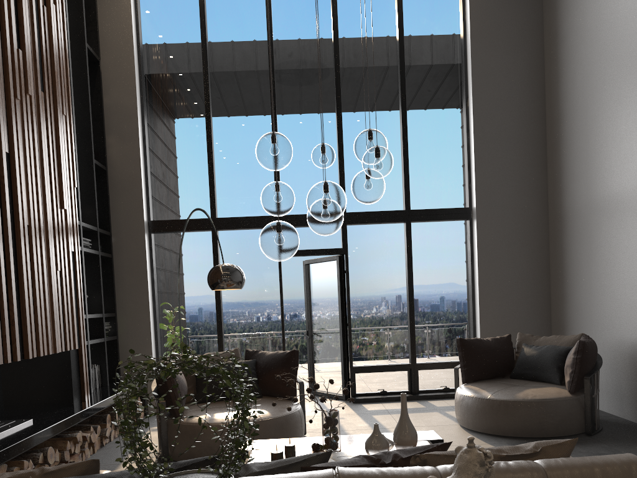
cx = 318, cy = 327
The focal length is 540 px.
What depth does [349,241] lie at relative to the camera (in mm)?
7322

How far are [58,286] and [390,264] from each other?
4126 mm

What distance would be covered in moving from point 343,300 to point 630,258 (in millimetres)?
3383

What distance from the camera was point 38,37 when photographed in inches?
191

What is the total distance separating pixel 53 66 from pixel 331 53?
3607mm

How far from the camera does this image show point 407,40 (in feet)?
23.7

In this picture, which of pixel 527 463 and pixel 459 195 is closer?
pixel 527 463

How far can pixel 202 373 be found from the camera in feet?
4.74

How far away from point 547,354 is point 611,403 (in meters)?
0.98

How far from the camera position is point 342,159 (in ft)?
23.5

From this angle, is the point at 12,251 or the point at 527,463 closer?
the point at 527,463

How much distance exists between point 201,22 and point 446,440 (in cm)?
600

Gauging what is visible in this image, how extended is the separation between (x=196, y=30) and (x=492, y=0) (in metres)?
3.84

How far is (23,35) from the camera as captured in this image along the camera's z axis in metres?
4.51

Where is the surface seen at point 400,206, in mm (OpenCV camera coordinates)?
(1109, -1632, 7325)

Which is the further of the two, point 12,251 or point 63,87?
point 63,87

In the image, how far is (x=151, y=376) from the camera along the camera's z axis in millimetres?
1400

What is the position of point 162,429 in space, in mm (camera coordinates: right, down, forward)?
(-1367, 892, 4759)

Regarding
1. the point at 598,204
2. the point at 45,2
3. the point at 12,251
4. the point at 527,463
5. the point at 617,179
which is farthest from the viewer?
the point at 598,204

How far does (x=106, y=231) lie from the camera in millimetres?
6758

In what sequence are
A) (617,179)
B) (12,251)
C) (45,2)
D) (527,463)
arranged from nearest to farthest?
(527,463) < (12,251) < (45,2) < (617,179)

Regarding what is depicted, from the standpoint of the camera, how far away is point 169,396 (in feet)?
15.7

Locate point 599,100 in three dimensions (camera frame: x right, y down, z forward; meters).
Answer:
(3.00, -2.42, 5.81)
